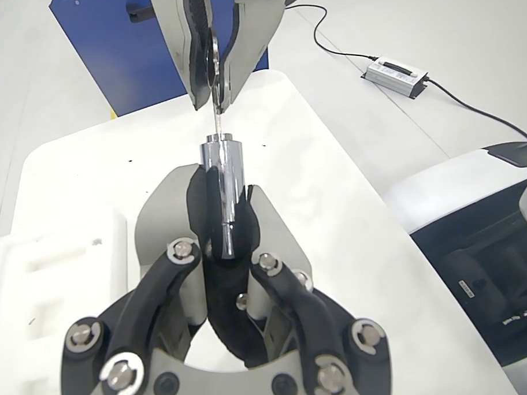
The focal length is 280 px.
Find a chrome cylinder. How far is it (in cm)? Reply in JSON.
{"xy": [219, 152], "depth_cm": 12.0}
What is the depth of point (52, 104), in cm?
177.4
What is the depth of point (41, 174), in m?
0.55
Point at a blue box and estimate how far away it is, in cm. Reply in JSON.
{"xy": [125, 54], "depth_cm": 58.4}
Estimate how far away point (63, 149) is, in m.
0.58
